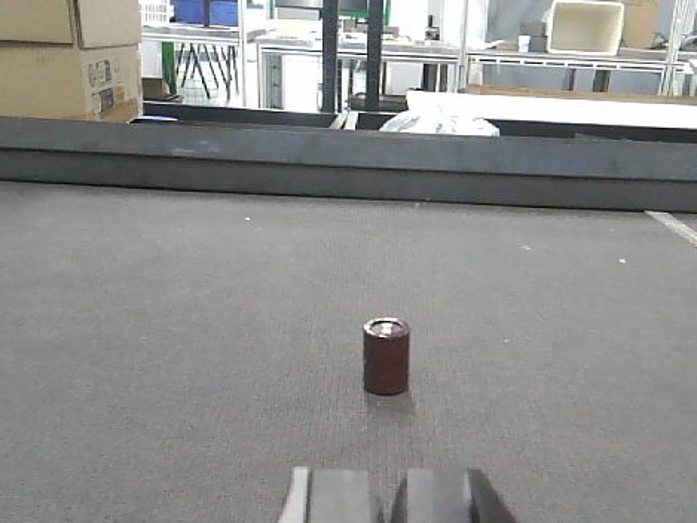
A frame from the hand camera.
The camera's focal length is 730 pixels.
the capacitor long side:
5.1 cm
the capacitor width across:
2.8 cm
